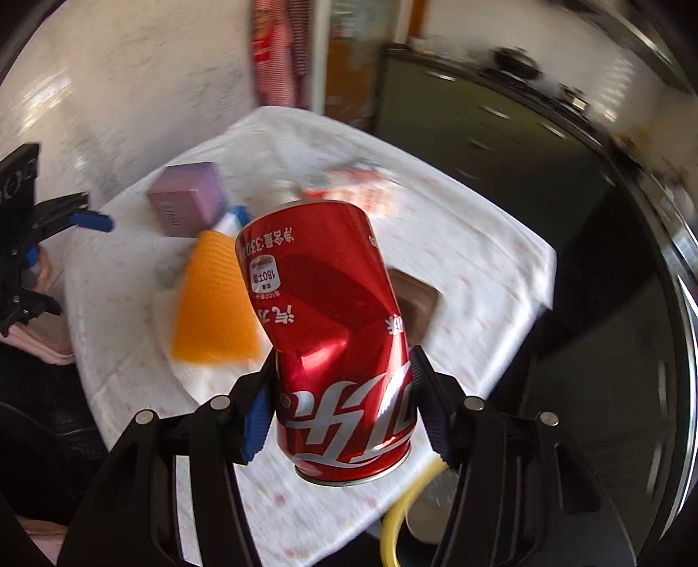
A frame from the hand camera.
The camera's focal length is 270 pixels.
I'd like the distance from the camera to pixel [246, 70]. The depth is 81.5 cm.
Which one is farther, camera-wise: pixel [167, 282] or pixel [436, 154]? Looks like pixel [436, 154].
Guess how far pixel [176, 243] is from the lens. 28.2 cm, roughly.
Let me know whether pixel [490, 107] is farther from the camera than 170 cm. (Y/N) N
